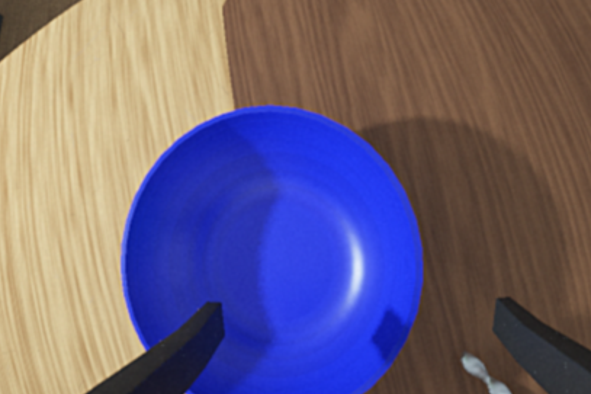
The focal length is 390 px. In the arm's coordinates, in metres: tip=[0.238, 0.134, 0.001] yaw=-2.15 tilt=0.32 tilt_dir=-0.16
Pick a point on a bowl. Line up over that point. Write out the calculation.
Bowl: at (276, 260)
Spot straight below the gripper: (367, 311)
Offset right in the image ≈ -0.048 m
Offset up in the image ≈ 0.025 m
Image right, in the arm's axes = (cos(yaw), sin(yaw)) = (cos(-2.15), sin(-2.15)) = (-0.547, -0.837)
Image up, in the arm's axes = (-sin(yaw), cos(yaw)) = (0.837, -0.547)
Move = offset right * image right + offset up * image up = -0.048 * (-0.547, -0.837) + 0.025 * (0.837, -0.547) = (0.047, 0.027) m
New position = tip + move = (0.238, 0.134) + (0.047, 0.027) = (0.285, 0.161) m
Distance to move = sqrt(0.047^2 + 0.027^2) = 0.054 m
Lined up already (within 0.02 m)? 0.054 >= 0.02, so no
